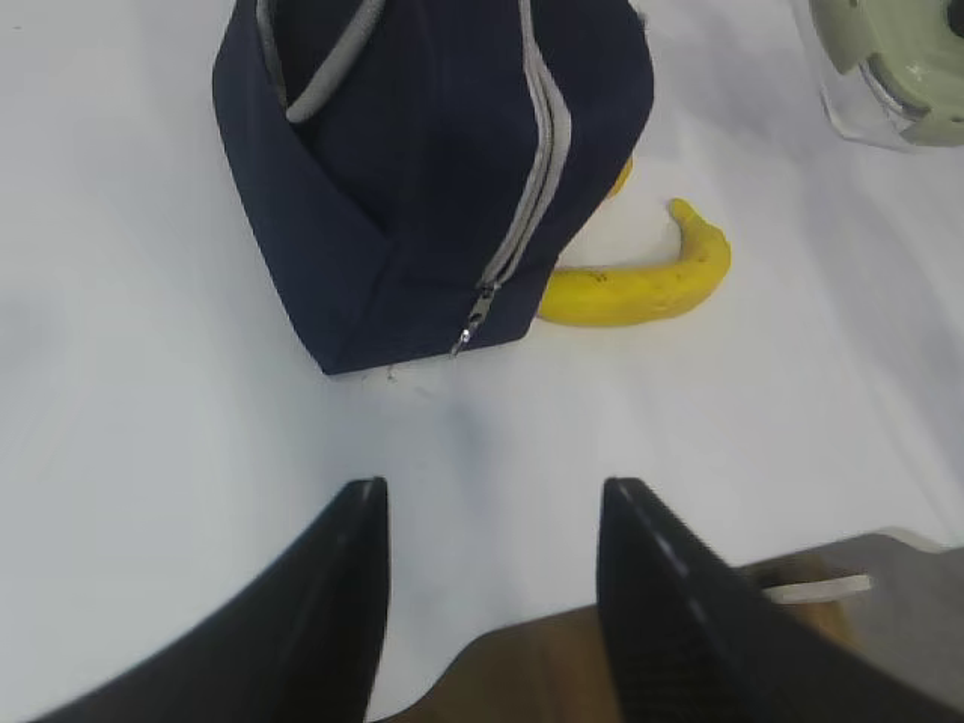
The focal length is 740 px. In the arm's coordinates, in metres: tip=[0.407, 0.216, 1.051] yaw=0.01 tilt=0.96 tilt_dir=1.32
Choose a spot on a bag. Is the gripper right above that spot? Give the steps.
Bag: pixel (424, 146)
Spot straight below the gripper: (274, 704)
Offset right in the image ≈ 0.004 m
Offset up in the image ≈ 0.176 m
Image right, in the arm's axes = (cos(yaw), sin(yaw)) = (cos(0.01), sin(0.01)) = (1.000, 0.010)
Image up, in the arm's axes = (-sin(yaw), cos(yaw)) = (-0.010, 1.000)
Move = offset right * image right + offset up * image up = 0.004 * (1.000, 0.010) + 0.176 * (-0.010, 1.000) = (0.002, 0.176) m
Target = tip + move = (0.407, 0.216) + (0.002, 0.176) = (0.409, 0.392) m
Distance to move = sqrt(0.002^2 + 0.176^2) = 0.176 m
Lined up (within 0.02 m)? 0.176 >= 0.02, so no
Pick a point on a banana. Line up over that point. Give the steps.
Banana: pixel (621, 294)
Spot straight below the gripper: (274, 704)
Offset right in the image ≈ 0.173 m
Offset up in the image ≈ 0.237 m
Image right, in the arm's axes = (cos(yaw), sin(yaw)) = (cos(0.01), sin(0.01)) = (1.000, 0.010)
Image up, in the arm's axes = (-sin(yaw), cos(yaw)) = (-0.010, 1.000)
Move = offset right * image right + offset up * image up = 0.173 * (1.000, 0.010) + 0.237 * (-0.010, 1.000) = (0.171, 0.239) m
Target = tip + move = (0.407, 0.216) + (0.171, 0.239) = (0.578, 0.455) m
Distance to move = sqrt(0.171^2 + 0.239^2) = 0.294 m
Lined up to begin with (within 0.02 m)? 0.294 >= 0.02, so no
